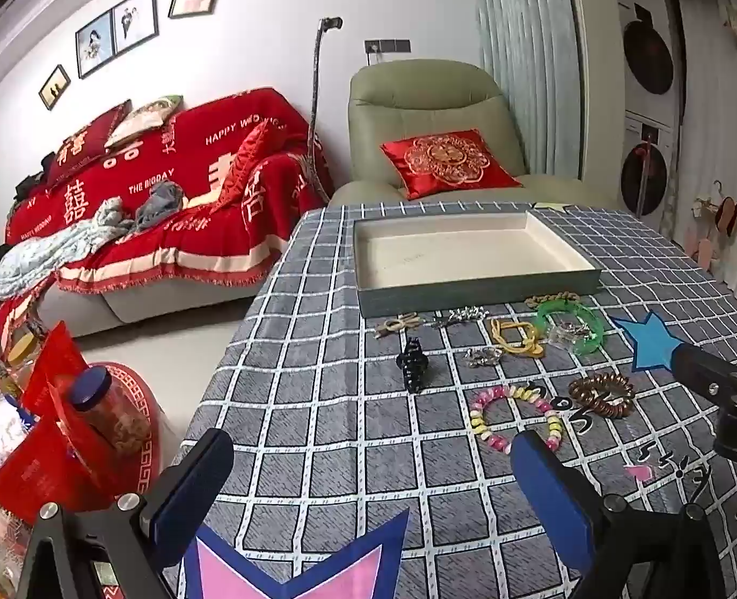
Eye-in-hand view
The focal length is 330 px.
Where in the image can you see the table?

312,399

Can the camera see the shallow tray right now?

Yep

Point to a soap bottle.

No soap bottle in view, so I can't say.

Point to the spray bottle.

I don't see any spray bottle in this image.

